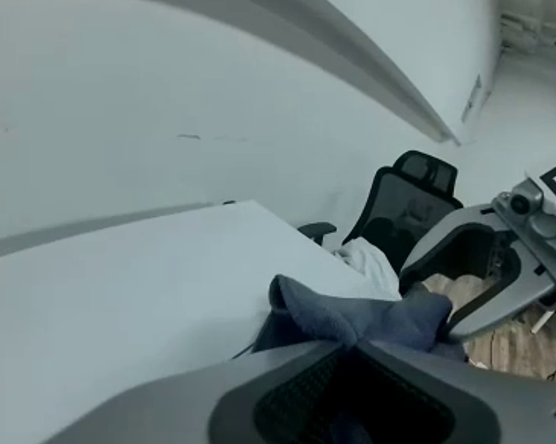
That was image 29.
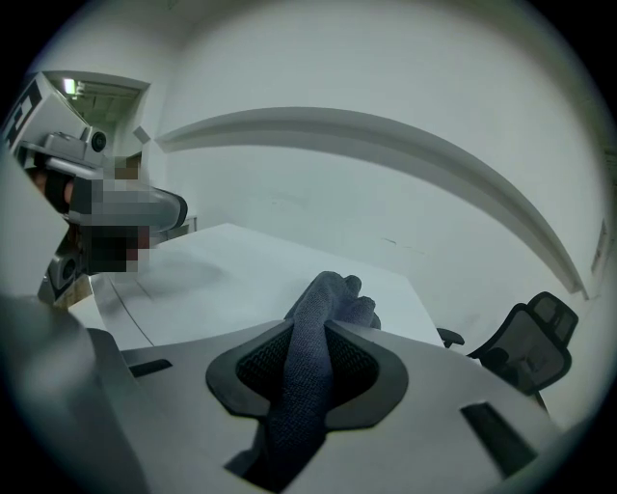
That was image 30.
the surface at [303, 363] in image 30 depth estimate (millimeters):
77
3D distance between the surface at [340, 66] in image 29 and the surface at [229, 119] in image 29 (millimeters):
511
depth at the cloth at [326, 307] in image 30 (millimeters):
105
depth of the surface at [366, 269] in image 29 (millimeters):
974
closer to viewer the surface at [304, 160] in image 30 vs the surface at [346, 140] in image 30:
surface at [346, 140] in image 30
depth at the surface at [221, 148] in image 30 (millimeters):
796
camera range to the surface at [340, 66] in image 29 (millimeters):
823
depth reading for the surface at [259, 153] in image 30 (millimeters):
736
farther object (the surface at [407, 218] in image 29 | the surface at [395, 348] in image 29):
surface at [407, 218] in image 29
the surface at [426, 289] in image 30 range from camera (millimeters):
661
